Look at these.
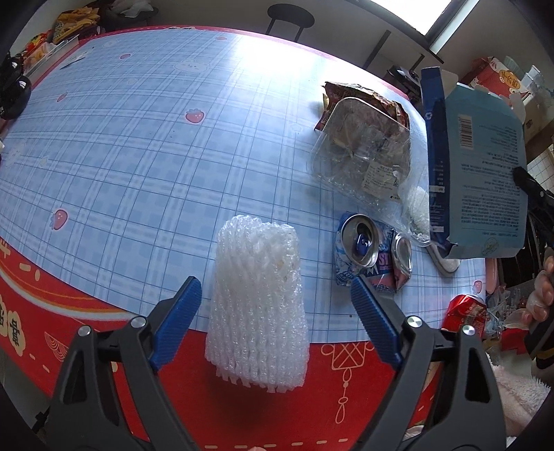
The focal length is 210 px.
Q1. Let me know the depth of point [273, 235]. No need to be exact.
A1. around 13 cm

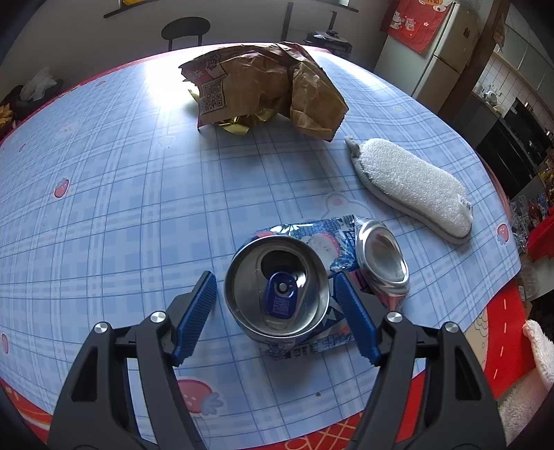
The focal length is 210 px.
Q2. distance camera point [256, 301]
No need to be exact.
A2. around 9 cm

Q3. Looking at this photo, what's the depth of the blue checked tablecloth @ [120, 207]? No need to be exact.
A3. around 14 cm

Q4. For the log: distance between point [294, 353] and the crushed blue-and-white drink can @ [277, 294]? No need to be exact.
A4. around 5 cm

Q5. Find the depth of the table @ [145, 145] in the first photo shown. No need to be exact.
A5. around 20 cm

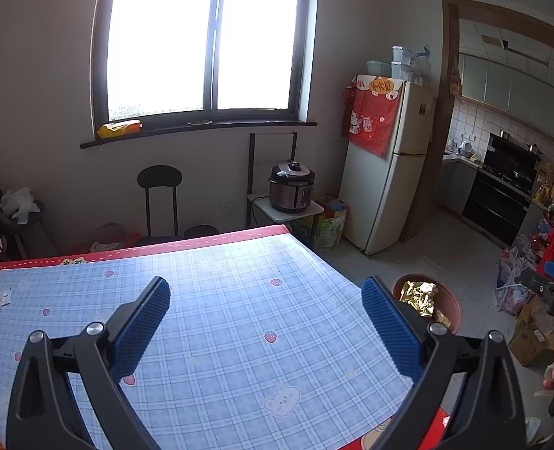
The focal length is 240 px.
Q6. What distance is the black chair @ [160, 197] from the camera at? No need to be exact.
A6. around 132 cm

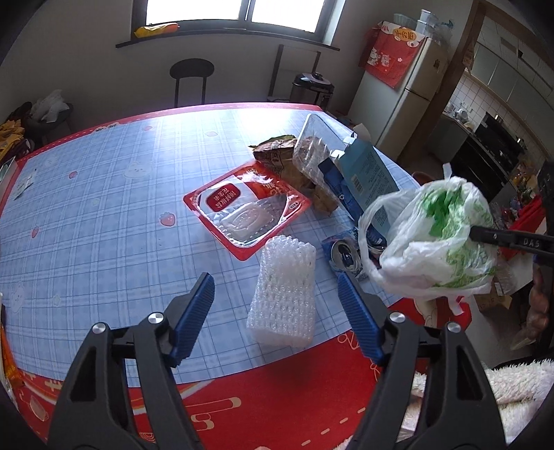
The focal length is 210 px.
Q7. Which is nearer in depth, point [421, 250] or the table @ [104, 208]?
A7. point [421, 250]

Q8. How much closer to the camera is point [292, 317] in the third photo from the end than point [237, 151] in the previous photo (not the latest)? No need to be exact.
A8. 139 cm

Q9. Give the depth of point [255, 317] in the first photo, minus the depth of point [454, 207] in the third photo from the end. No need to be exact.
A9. -4 cm

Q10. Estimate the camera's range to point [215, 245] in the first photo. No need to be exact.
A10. around 18 cm

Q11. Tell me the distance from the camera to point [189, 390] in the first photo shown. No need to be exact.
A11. around 13 cm

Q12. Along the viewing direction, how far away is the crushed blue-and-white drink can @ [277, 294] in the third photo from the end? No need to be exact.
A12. around 9 cm

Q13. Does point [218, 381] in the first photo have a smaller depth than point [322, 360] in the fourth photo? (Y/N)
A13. Y

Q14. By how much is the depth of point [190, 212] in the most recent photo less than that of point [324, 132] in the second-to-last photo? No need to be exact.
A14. 143 cm

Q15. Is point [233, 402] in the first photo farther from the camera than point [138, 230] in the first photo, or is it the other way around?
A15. point [138, 230] in the first photo

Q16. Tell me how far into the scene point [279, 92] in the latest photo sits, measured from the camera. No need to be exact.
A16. around 143 cm

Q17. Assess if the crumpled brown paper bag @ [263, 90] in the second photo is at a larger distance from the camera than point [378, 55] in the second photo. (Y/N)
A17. N

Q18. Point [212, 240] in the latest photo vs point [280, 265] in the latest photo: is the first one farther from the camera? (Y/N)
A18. Y

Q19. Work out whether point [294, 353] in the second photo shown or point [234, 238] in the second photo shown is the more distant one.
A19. point [234, 238] in the second photo shown

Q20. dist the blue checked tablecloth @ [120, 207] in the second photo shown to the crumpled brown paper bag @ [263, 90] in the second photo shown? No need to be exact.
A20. around 16 cm

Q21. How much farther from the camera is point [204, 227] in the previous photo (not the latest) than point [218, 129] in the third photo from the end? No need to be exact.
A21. 136 cm

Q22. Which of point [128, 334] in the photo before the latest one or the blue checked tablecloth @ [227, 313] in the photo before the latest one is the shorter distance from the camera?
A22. point [128, 334] in the photo before the latest one

